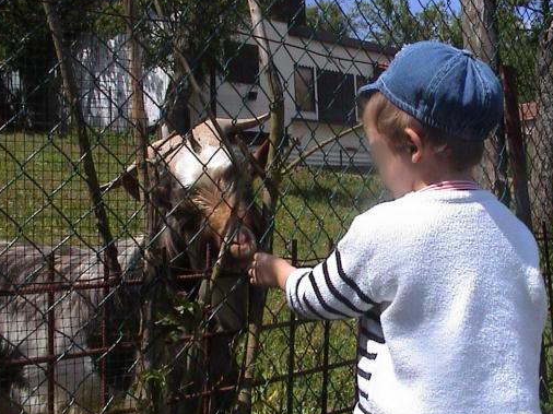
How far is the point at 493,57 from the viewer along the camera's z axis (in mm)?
3982

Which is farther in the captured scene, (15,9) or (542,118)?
(542,118)

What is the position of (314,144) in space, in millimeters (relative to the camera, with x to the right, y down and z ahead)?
(146, -241, 3285)

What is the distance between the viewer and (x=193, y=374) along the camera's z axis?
2.81 m

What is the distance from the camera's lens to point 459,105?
2.14 meters

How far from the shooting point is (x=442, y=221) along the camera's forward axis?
214 centimetres

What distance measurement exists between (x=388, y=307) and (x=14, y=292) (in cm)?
112

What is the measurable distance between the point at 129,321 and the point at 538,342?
1.25 meters

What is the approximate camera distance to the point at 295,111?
333cm

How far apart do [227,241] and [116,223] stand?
584 mm

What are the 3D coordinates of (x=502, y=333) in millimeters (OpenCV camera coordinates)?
(570, 320, 2135)

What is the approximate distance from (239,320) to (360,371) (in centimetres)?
76

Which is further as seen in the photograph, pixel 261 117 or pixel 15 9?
pixel 261 117

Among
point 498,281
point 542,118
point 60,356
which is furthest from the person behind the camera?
point 542,118

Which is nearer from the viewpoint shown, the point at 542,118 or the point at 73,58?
the point at 73,58

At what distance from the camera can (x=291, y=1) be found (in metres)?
3.31

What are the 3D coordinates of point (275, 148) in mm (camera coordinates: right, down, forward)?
(-2, -199, 2872)

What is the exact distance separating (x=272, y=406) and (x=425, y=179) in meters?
1.26

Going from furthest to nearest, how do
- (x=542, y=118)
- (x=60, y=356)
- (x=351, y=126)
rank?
1. (x=542, y=118)
2. (x=351, y=126)
3. (x=60, y=356)

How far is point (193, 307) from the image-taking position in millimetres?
2685

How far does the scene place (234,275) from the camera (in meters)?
2.88

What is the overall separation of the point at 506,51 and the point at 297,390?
2.10 m

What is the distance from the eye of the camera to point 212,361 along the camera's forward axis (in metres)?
2.95
